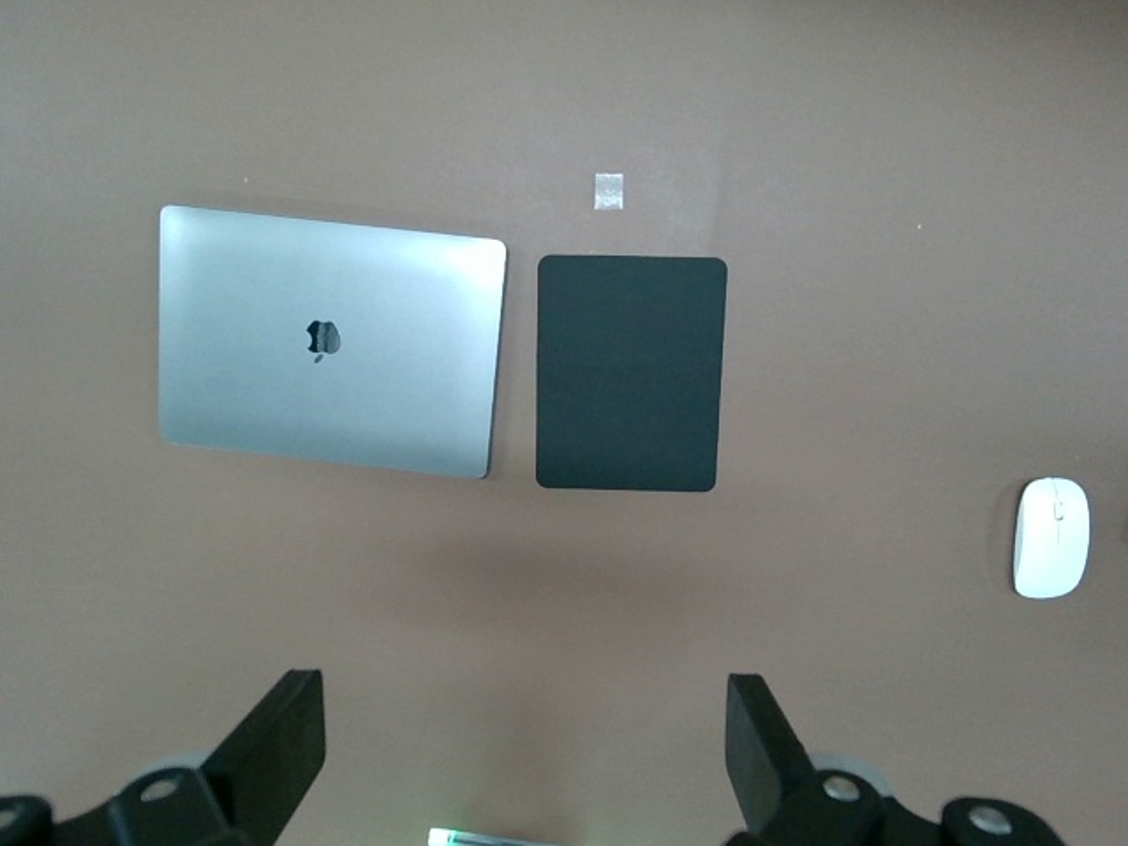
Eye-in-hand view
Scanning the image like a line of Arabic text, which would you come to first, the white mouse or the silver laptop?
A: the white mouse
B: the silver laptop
A
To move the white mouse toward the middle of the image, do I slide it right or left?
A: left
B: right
A
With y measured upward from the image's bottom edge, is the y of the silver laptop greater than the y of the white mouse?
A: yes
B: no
A
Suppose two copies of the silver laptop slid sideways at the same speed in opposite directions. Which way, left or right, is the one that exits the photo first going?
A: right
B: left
B
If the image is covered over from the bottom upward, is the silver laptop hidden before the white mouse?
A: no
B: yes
A
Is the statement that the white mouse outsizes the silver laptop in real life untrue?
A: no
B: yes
B
